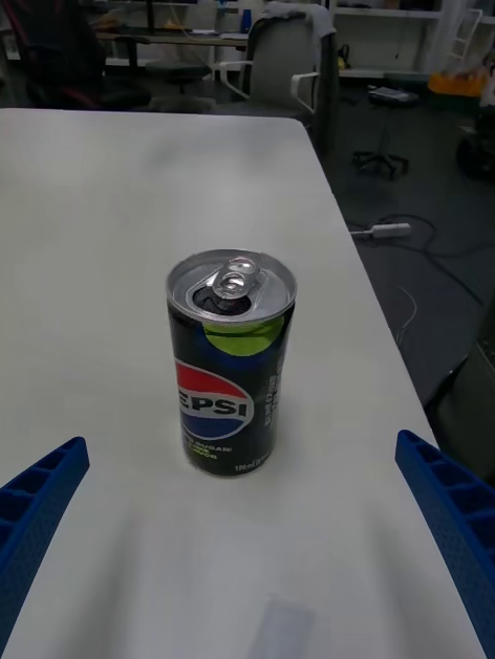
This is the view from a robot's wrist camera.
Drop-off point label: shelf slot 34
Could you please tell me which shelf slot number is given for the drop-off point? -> The drop-off point is shelf slot 34.
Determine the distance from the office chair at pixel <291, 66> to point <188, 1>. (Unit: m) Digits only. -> 1.4
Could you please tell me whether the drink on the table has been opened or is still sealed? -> It has been opened.
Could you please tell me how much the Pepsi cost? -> I can't tell from the photo.
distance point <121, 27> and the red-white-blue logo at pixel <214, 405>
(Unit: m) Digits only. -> 3.6
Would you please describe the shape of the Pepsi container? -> It is a cylinder with a round top.
